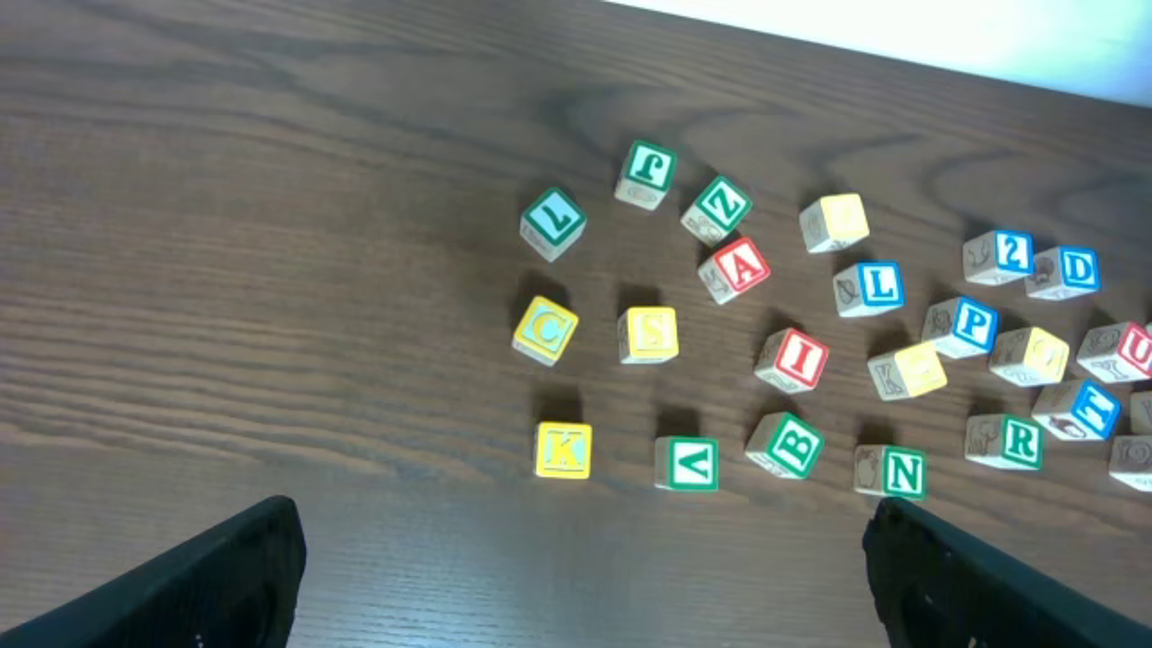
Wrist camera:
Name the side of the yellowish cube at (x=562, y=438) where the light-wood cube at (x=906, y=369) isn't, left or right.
Left
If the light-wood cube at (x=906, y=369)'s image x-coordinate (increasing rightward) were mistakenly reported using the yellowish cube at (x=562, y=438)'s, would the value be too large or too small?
Too small
